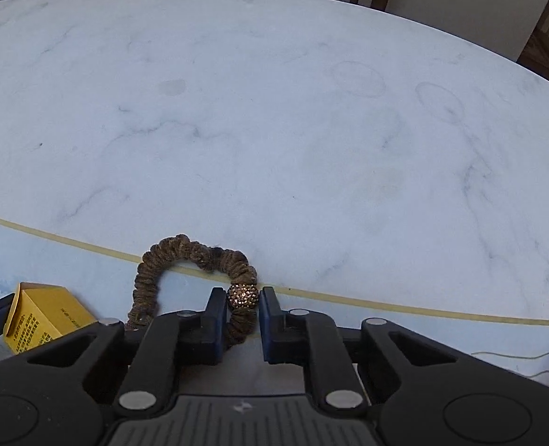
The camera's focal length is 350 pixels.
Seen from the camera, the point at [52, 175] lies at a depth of 0.195 metres.
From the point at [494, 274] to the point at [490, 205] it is 0.051 metres.
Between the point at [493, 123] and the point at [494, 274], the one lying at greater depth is the point at [493, 123].
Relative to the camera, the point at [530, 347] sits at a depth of 0.168 metres.
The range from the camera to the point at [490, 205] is 0.211 metres.
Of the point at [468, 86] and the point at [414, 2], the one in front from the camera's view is the point at [468, 86].
